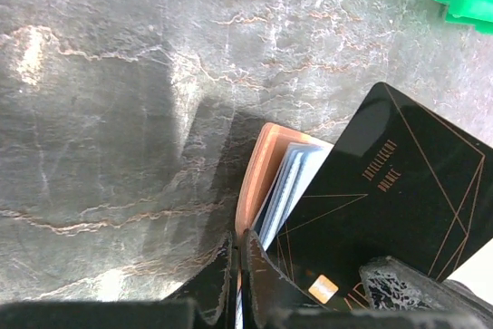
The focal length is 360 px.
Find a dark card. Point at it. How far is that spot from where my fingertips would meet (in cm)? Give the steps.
Where the fingertips would meet: pixel (239, 242), depth ~ 14.9 cm
Dark card: pixel (407, 188), depth ~ 11.5 cm
Forward = object depth - fingertip depth = 11.5 - 14.9 = -3.4 cm
Right of the fingertips ~ 5.5 cm
Down from the fingertips ~ -2.2 cm
Total distance = sqrt(forward**2 + right**2 + down**2) = sqrt((-3.4)**2 + 5.5**2 + (-2.2)**2) = 6.8 cm
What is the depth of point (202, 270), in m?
0.102
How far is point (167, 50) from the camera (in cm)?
11.5
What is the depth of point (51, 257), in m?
0.118
